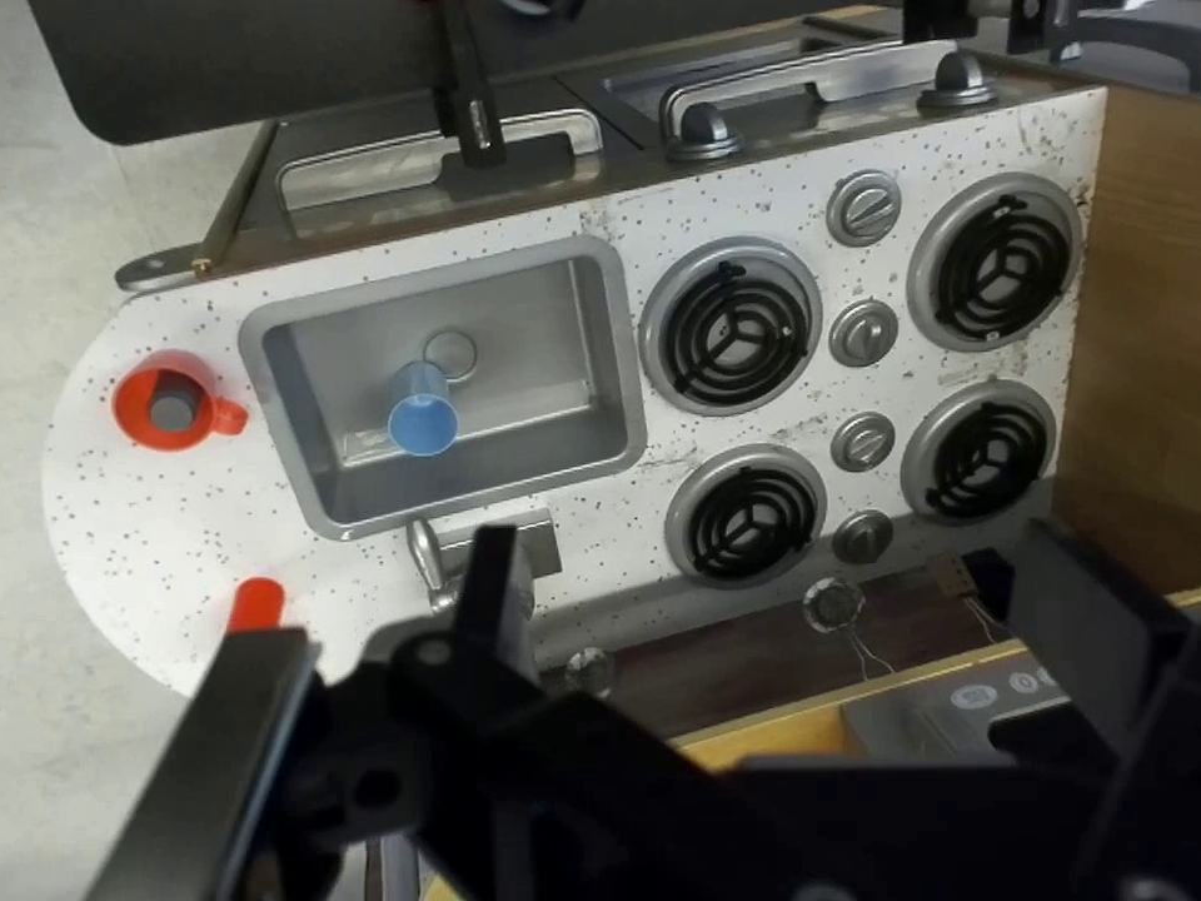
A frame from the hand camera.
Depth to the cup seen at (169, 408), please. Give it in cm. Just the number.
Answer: 52.8
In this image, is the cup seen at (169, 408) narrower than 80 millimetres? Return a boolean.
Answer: True
